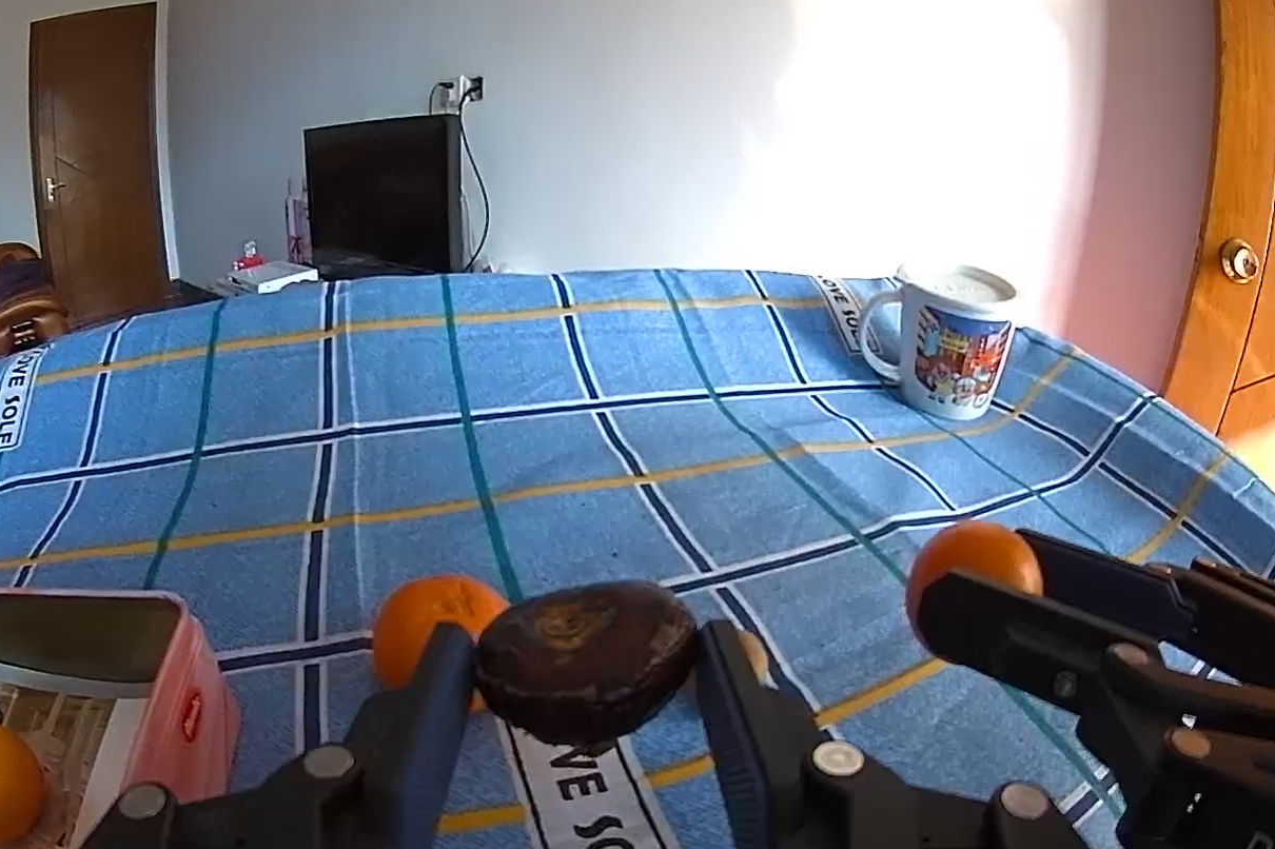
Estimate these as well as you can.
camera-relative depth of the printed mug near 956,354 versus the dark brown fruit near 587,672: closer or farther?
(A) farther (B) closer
A
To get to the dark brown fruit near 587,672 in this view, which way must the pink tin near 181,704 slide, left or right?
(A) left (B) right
B
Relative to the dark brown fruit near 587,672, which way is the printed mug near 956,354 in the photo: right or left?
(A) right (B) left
A
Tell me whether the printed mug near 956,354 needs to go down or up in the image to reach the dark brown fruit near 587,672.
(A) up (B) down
B
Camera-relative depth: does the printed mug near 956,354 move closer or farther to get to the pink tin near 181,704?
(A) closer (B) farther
A
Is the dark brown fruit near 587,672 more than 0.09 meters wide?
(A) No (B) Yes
A
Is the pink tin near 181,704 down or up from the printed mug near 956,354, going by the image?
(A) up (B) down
B
